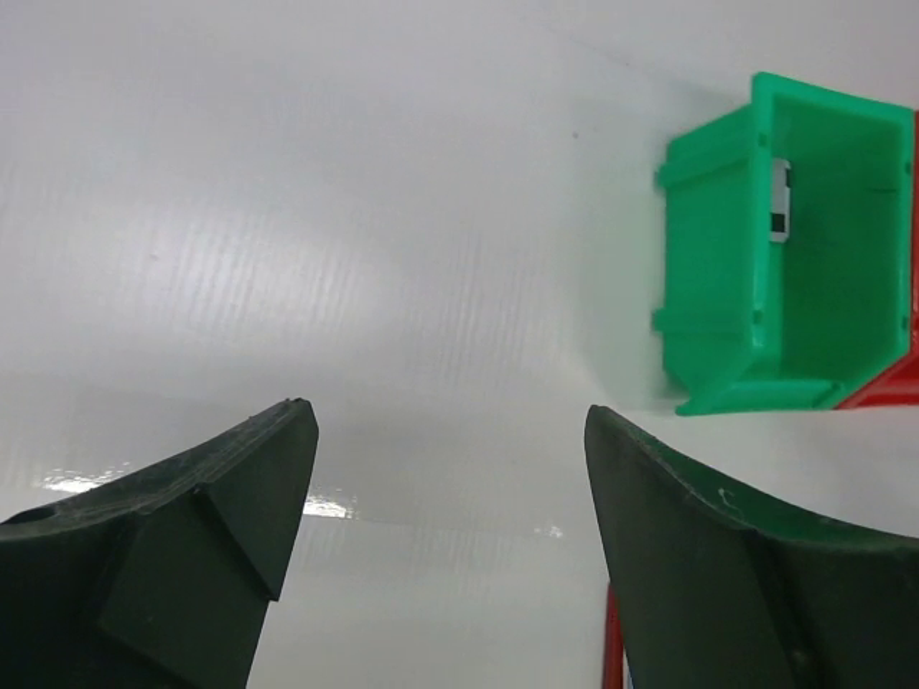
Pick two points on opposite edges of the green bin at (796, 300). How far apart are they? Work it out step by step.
True size ≈ 18.6 cm
Edges: (780, 408), (787, 80)
Apparent size = √((787 − 780)² + (408 − 80)²) = 328 px
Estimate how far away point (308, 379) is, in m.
0.281
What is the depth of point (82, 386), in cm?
24.8
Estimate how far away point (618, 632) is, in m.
0.341
